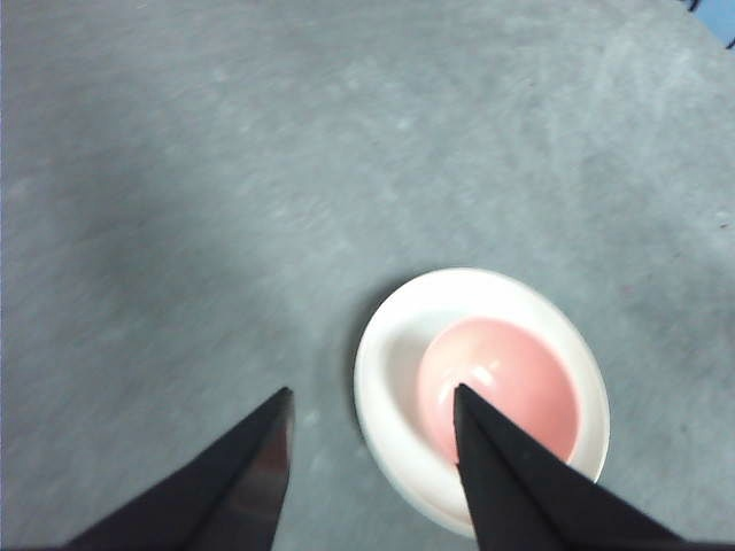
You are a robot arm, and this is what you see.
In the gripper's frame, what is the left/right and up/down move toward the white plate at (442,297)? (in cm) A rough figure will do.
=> Right: 5 cm, then down: 10 cm.
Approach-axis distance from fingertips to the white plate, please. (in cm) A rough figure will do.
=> 29 cm.
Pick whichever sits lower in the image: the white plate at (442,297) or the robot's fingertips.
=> The robot's fingertips.
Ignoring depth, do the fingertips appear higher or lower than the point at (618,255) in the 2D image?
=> Lower.
